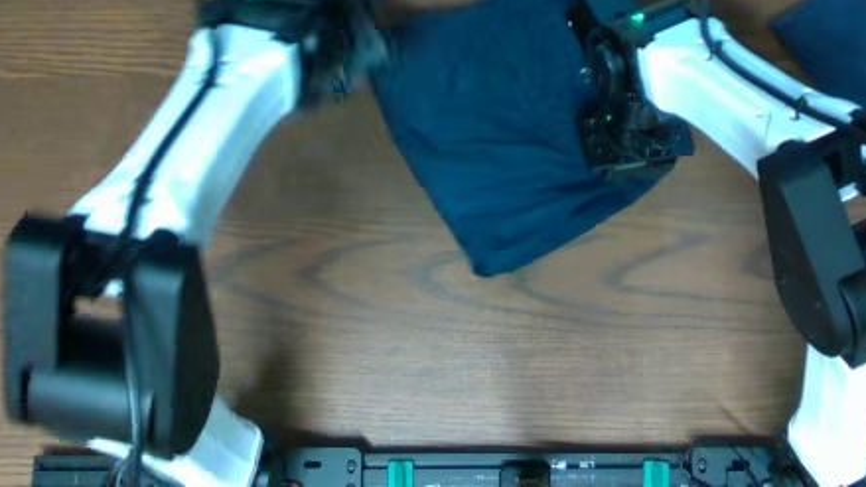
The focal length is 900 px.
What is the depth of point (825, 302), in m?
0.498
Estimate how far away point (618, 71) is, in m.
0.691
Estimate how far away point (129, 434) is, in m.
0.465
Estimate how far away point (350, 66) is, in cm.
77.7
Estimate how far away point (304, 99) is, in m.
0.788
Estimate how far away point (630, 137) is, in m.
0.800
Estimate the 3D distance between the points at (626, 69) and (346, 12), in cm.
25.1
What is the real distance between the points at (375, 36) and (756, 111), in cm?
34.9
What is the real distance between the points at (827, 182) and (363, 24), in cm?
42.5
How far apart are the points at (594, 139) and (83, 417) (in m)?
0.518
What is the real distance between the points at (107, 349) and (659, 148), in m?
0.533
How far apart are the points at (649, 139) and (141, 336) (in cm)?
48.9
